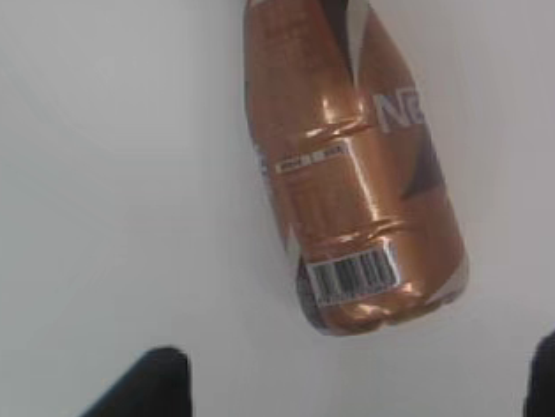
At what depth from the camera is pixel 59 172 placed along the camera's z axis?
0.31 metres

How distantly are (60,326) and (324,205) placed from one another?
112mm

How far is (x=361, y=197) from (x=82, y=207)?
0.11m

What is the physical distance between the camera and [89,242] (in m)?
0.31

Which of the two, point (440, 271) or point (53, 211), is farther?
point (53, 211)

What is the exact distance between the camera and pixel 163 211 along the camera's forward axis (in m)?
0.31

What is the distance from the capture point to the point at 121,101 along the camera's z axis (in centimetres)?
31.1

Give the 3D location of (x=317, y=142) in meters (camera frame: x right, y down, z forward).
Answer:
(0.012, -0.020, 0.260)

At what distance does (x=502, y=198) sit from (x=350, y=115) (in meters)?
0.09

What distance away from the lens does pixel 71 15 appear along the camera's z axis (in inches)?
12.17

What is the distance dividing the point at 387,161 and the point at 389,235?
0.02 metres

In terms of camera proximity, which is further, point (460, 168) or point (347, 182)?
point (460, 168)

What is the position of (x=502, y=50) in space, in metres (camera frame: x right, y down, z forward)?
(0.083, -0.058, 0.313)

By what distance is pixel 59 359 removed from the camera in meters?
0.32

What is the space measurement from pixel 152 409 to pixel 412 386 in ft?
0.76

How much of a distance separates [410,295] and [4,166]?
150mm

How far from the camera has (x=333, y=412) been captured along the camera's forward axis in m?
0.32

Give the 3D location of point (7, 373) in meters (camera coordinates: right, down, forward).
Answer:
(-0.094, 0.057, 0.316)

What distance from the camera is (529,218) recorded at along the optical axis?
0.32 meters

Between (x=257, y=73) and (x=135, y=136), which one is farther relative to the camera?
(x=135, y=136)

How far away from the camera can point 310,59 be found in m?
0.26
